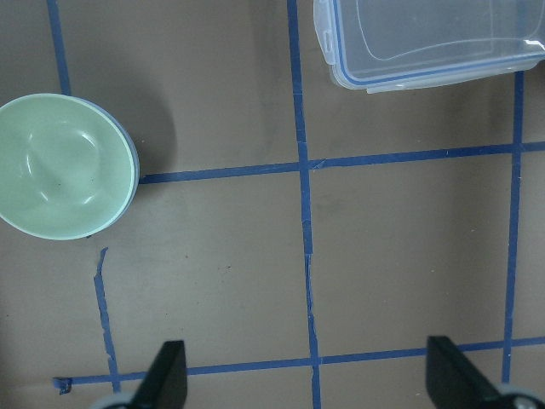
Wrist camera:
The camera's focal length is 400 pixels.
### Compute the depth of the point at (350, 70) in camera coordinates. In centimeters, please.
The point at (350, 70) sits about 34.2 cm away.

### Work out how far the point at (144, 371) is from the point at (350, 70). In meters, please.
Best guess: 0.415 m.

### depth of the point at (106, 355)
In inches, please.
About 18.8 in.

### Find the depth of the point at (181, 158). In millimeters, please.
Approximately 433 mm.

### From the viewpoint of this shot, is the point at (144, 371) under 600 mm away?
yes

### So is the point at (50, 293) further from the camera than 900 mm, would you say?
no

